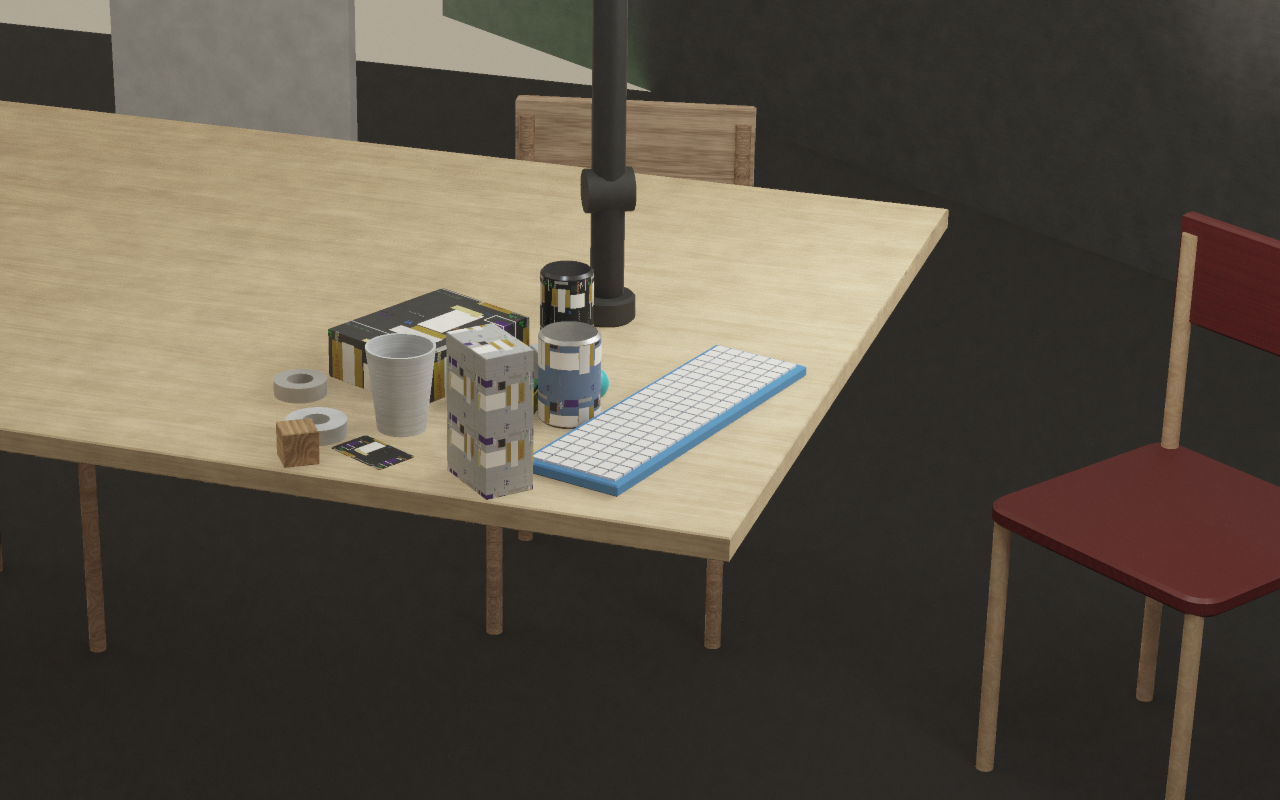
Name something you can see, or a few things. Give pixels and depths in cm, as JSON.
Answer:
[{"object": "box", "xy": [490, 410], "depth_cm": 300.1}, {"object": "keyboard", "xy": [664, 420], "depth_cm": 321.3}]

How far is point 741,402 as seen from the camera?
327.6cm

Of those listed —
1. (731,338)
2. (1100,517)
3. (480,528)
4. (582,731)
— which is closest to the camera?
(731,338)

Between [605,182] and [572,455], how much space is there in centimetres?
48.8

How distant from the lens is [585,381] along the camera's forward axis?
320.6cm

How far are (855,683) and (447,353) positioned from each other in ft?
5.79

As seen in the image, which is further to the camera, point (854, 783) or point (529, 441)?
point (854, 783)

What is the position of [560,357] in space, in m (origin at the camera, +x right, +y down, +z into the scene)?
(-0.092, -0.049, 3.190)

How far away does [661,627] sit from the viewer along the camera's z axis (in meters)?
4.81

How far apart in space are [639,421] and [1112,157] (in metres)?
3.58

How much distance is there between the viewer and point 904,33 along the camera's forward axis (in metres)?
7.02

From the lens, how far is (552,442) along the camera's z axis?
3.15 metres

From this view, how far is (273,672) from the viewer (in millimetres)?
4633

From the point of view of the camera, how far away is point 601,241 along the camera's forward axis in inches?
137.91

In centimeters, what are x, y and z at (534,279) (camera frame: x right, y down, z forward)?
(-14.1, -16.2, 369.5)

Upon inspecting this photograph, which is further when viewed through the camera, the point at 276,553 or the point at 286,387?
the point at 276,553

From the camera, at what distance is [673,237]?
3.86 metres

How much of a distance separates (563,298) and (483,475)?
395 millimetres
